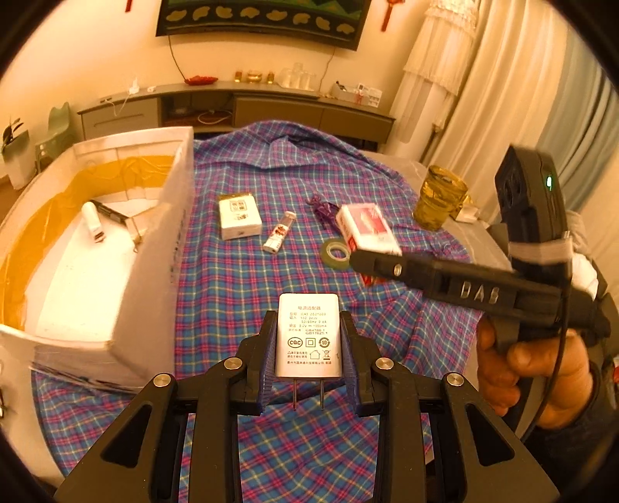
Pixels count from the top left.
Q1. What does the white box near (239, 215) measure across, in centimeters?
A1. My estimate is 5cm.

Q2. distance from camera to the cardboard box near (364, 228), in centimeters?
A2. That's 18cm.

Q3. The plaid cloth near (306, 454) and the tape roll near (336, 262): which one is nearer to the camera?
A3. The plaid cloth sits closer.

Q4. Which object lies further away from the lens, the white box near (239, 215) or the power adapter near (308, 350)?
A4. The white box is more distant.

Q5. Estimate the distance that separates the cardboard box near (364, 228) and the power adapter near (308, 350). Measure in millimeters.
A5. Around 114mm, point to point.

